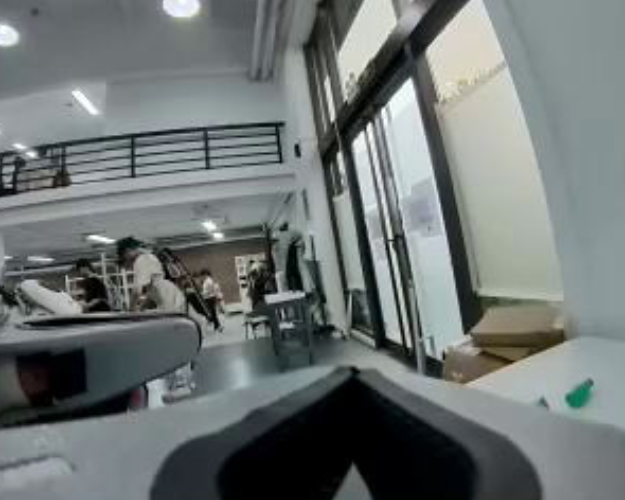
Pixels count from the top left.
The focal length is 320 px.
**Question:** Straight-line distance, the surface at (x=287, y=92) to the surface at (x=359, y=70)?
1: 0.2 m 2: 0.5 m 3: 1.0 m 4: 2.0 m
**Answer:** 4

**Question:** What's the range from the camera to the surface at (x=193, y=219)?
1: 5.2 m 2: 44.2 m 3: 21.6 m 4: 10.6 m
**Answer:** 1

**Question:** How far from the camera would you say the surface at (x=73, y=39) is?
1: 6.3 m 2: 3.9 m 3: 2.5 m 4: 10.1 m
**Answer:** 2

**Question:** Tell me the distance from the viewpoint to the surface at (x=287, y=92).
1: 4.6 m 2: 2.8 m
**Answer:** 1

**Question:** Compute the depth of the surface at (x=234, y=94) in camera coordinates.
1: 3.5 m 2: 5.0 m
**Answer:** 2

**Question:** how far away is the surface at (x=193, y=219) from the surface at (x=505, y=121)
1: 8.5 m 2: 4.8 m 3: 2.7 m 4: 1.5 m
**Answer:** 2

